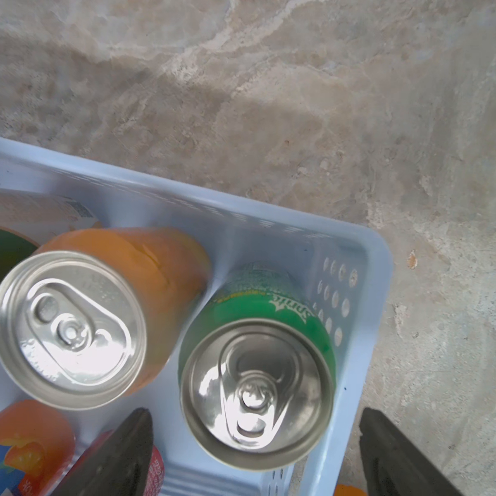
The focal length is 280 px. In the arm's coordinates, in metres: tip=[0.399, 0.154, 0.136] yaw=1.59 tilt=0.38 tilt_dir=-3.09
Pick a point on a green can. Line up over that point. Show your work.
Green can: pixel (257, 367)
Where the gripper would land: (257, 410)
Offset right in the image ~ -0.001 m
Offset up in the image ~ 0.015 m
Image right, in the arm's axes = (cos(yaw), sin(yaw)) = (cos(1.59), sin(1.59)) = (-0.019, 1.000)
Image up, in the arm's axes = (-sin(yaw), cos(yaw)) = (-1.000, -0.019)
Move = offset right * image right + offset up * image up = -0.001 * (-0.019, 1.000) + 0.015 * (-1.000, -0.019) = (-0.015, -0.001) m
Goal = tip + move = (0.399, 0.154) + (-0.015, -0.001) = (0.384, 0.153) m
Distance to move = sqrt((-0.015)**2 + (-0.001)**2) = 0.015 m
Lined up before the move (within 0.02 m)? 0.015 < 0.02, so yes
